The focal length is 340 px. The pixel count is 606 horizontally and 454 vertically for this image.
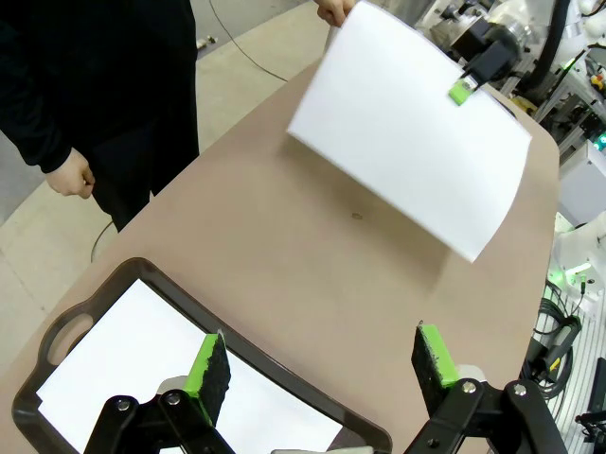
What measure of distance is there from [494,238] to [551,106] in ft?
6.085

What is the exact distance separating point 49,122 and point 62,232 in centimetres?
118.1

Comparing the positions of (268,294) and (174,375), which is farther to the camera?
(268,294)

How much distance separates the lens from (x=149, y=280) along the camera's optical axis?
0.383m

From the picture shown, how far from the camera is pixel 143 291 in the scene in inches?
15.02

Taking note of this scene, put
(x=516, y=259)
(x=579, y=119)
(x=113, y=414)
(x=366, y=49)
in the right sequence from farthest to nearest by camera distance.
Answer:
(x=579, y=119), (x=516, y=259), (x=366, y=49), (x=113, y=414)

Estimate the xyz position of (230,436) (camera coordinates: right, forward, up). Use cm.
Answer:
(-8.7, 33.5, -21.8)

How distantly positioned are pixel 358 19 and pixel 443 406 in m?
0.388

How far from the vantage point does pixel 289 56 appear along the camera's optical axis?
2022 mm

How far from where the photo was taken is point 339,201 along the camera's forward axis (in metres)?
0.493

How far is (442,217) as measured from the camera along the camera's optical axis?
0.397 m

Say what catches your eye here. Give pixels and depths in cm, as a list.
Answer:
- held sheet [407,124]: 36.2 cm
- trayed sheet [133,379]: 33.9 cm

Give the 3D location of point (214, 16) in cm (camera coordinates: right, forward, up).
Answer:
(-61.8, 185.6, 149.8)

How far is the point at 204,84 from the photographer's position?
178.8 centimetres

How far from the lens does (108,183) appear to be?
2.009 feet

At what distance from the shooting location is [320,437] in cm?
35.3

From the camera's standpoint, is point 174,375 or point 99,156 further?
point 99,156

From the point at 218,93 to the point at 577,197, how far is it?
7.742 feet
